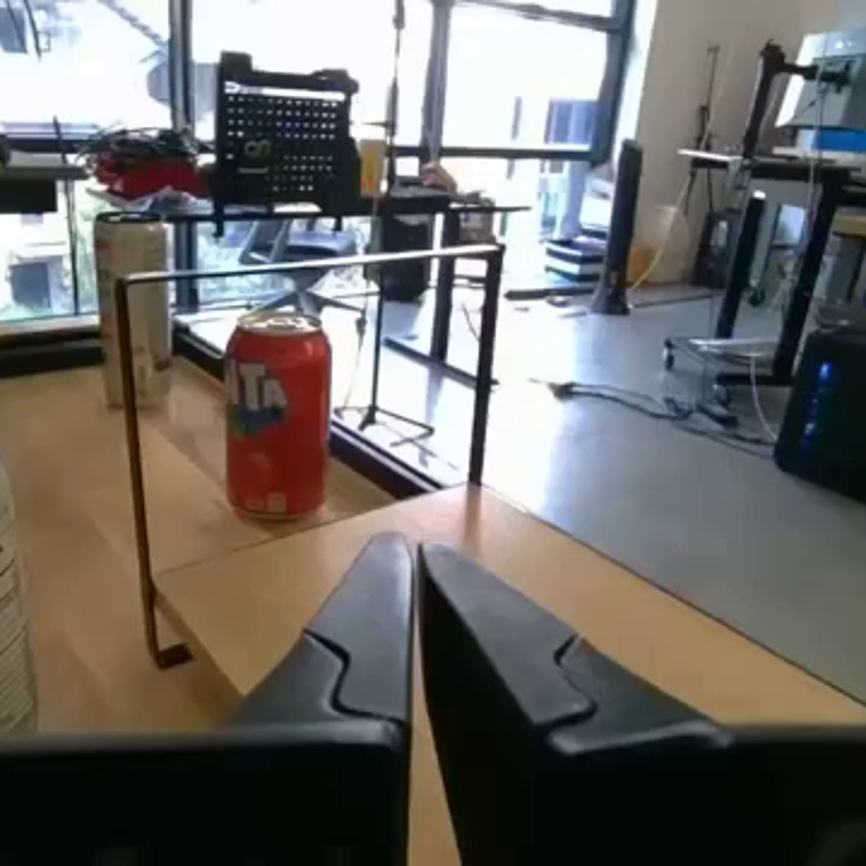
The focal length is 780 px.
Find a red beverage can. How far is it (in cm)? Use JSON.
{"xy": [280, 350], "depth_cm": 45.2}
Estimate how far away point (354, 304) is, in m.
4.158
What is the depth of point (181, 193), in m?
2.662
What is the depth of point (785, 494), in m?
2.646
